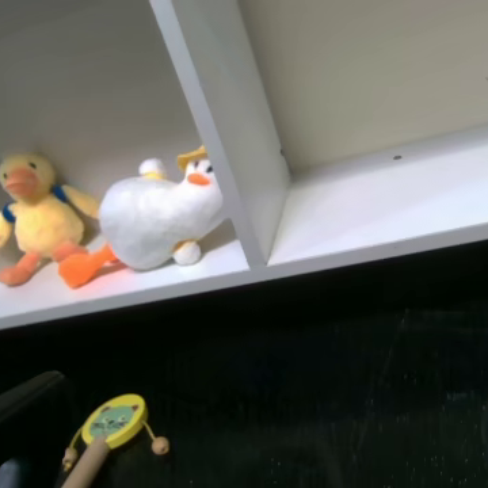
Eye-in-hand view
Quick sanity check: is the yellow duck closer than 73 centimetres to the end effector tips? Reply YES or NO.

YES

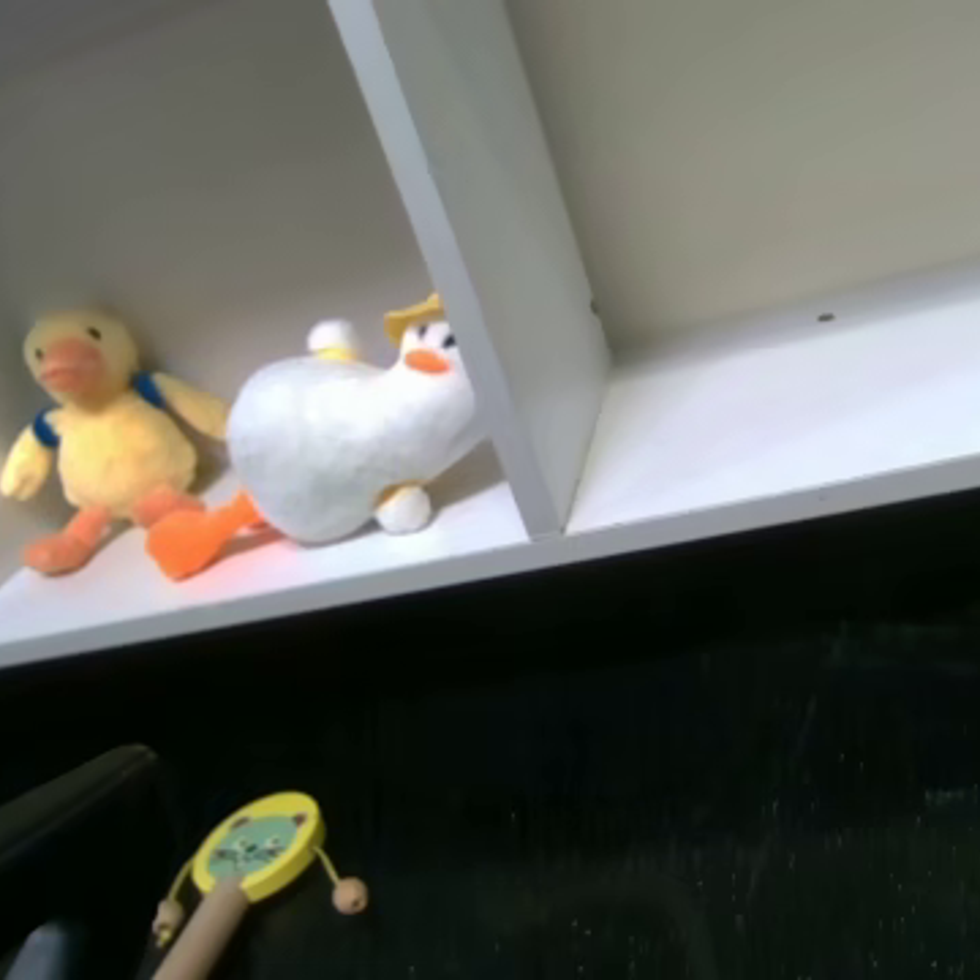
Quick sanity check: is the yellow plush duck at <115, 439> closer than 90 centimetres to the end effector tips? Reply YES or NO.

YES

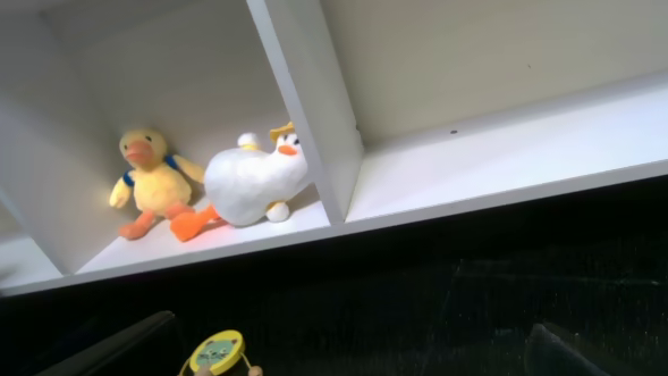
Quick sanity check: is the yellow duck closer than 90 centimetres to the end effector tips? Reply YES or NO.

YES

